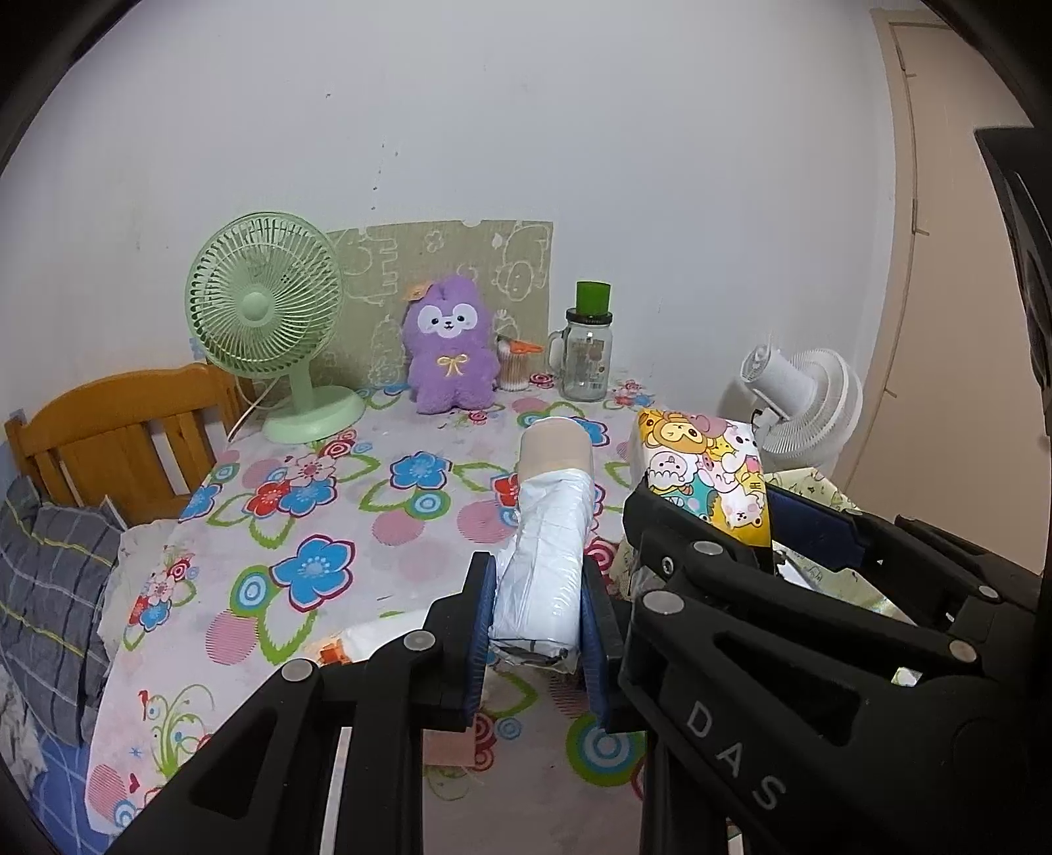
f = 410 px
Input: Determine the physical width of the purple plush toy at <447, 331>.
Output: 12.8 cm
